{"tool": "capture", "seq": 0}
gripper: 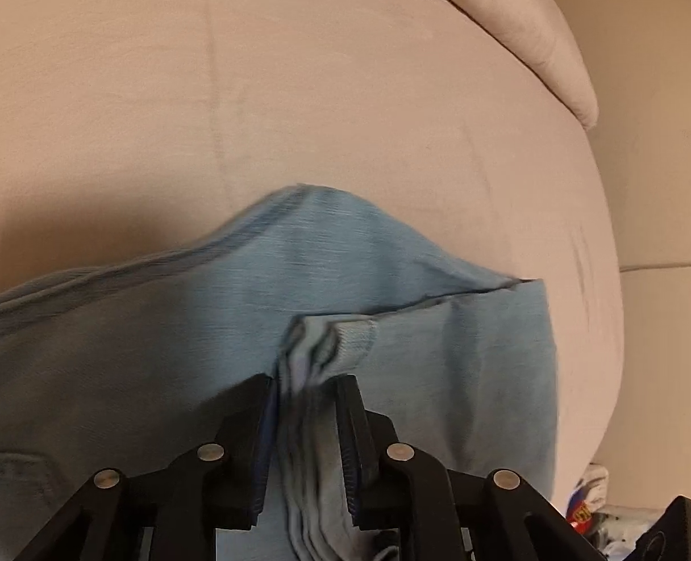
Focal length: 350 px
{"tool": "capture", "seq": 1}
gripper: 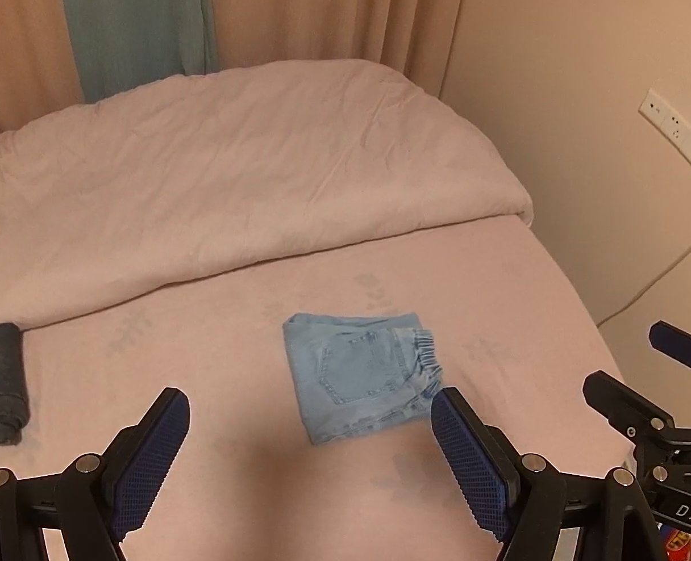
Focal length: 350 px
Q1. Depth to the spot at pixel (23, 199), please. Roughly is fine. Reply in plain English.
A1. It's roughly 0.57 m from the lens.

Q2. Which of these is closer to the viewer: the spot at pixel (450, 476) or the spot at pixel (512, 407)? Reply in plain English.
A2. The spot at pixel (450, 476) is nearer the lens.

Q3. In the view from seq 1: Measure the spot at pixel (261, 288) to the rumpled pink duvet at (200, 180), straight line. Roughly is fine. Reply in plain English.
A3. roughly 0.27 m

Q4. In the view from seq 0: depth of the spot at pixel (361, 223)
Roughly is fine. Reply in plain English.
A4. I'd say 0.14 m.

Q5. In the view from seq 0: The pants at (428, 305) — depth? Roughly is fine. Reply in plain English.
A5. I'd estimate 0.16 m.

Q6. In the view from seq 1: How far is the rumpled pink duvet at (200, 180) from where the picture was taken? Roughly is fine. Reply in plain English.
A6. 0.64 m or so.

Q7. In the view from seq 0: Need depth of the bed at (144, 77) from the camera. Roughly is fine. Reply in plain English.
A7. 0.10 m or so.

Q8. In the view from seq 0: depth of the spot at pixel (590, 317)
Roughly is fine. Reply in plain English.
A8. Its depth is about 0.38 m.

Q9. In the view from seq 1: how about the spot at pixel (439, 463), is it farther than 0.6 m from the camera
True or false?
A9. False

